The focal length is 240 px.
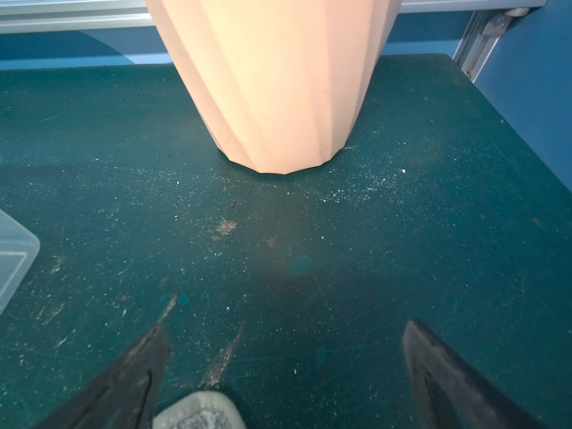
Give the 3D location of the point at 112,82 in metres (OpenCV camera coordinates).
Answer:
(-0.262, -0.186, 0.345)

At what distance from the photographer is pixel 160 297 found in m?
0.171

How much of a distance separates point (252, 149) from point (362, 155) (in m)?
0.117

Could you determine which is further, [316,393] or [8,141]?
[8,141]

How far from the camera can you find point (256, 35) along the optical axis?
125 mm

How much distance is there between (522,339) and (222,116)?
24.2 cm

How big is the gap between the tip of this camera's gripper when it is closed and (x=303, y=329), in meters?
0.068

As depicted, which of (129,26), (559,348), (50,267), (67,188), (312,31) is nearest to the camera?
(312,31)

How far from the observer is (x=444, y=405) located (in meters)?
0.084

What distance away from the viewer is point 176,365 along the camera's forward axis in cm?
14.8

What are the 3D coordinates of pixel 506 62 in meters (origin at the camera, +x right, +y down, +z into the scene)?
(0.317, -0.206, 0.348)

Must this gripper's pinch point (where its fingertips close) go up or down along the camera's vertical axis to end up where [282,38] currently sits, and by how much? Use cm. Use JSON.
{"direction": "up", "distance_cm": 13.6}

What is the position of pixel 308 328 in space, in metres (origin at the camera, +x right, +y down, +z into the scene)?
(0.014, 0.068, 0.161)

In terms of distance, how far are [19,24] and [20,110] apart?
13.1 cm

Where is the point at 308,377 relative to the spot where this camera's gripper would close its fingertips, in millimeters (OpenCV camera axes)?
(15, 42, 49)

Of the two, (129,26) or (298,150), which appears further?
(129,26)

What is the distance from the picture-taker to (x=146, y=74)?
0.358m

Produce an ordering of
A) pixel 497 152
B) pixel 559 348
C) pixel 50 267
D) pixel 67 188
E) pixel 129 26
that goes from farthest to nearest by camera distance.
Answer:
pixel 129 26
pixel 497 152
pixel 67 188
pixel 50 267
pixel 559 348

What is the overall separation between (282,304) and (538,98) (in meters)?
0.401

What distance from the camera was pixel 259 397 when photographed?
0.460 ft

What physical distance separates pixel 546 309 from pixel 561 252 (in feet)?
0.174

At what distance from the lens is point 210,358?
0.494ft

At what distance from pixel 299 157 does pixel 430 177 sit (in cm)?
12.7

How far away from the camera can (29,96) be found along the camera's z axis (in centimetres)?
32.6

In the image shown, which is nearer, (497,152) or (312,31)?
(312,31)

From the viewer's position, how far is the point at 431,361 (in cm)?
8.4

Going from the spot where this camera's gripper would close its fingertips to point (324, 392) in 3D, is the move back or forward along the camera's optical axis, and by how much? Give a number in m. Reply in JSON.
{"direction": "forward", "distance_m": 0.045}
